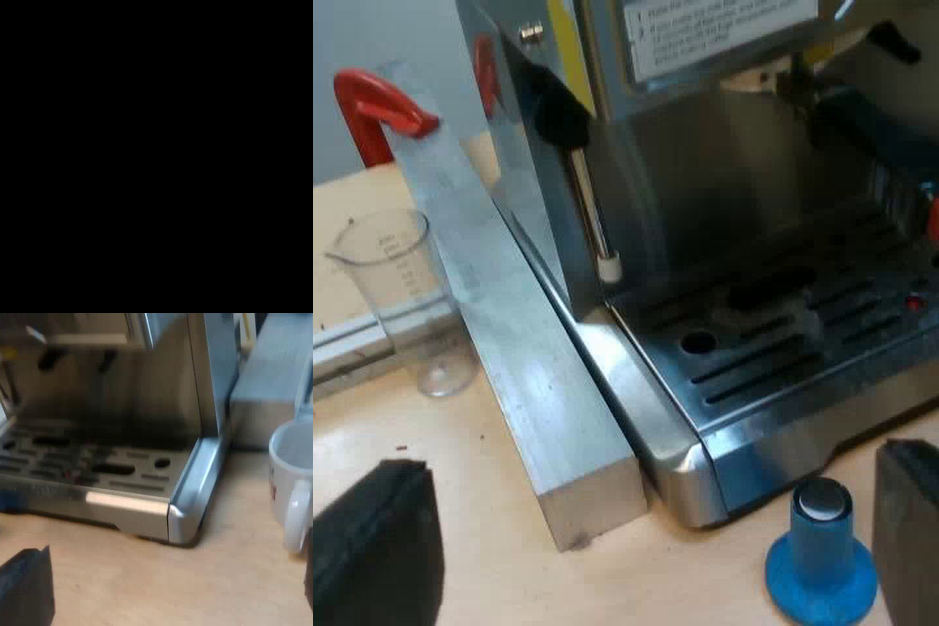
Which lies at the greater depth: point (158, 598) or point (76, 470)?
Point (76, 470)

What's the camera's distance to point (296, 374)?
About 49.3 centimetres

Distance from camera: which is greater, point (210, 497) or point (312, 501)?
Point (210, 497)

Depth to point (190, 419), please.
About 47.2 centimetres

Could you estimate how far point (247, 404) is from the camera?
About 47.6 centimetres

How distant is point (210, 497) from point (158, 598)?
About 14.2 centimetres

